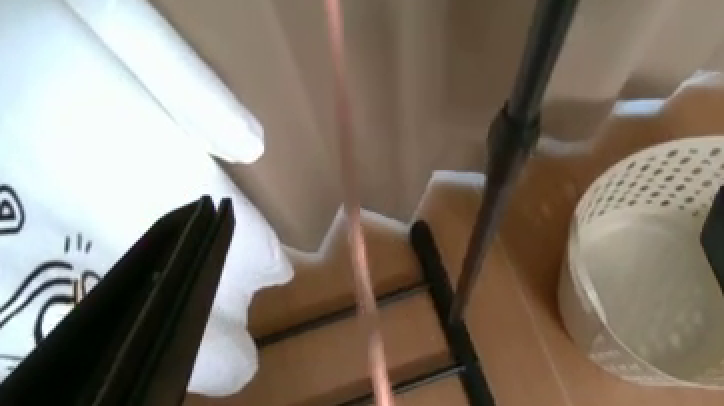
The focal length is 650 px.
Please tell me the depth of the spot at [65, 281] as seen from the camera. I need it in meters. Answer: 0.490
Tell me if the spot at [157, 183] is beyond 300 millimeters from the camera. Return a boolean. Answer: True
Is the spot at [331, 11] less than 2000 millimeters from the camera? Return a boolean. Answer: True
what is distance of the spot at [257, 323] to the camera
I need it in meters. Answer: 1.235
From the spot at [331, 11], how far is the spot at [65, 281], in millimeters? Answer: 365
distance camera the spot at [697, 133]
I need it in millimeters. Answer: 1321
